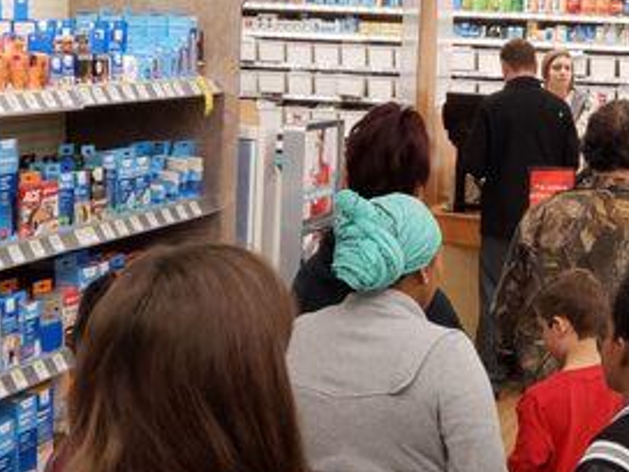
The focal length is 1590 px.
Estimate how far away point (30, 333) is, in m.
4.33
